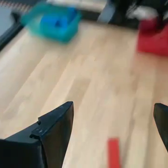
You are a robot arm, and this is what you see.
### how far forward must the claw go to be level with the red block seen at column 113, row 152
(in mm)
181

